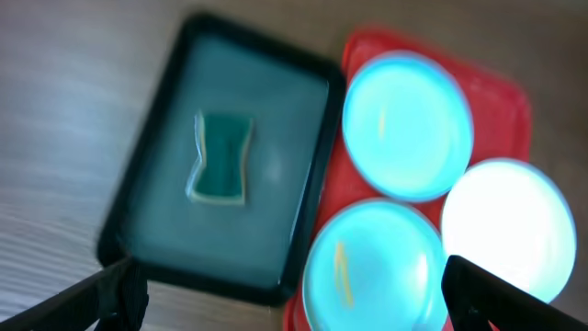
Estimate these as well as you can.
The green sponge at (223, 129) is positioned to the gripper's left.
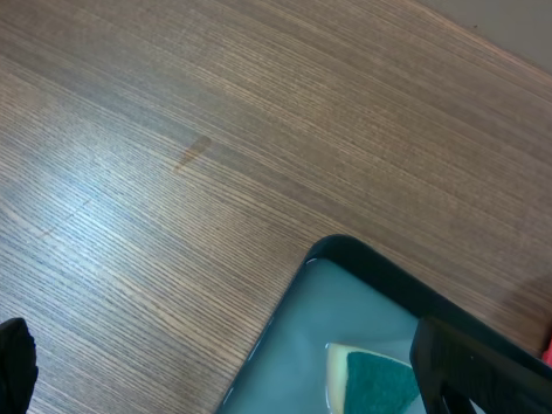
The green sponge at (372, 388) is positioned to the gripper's right.
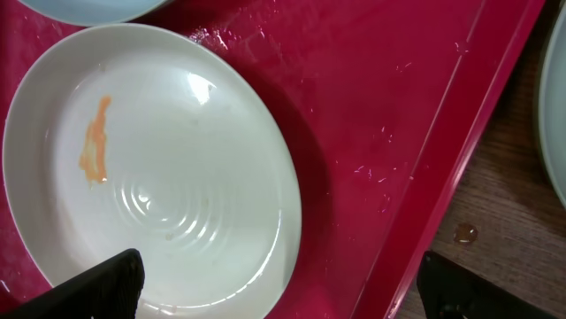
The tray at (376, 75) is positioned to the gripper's right.
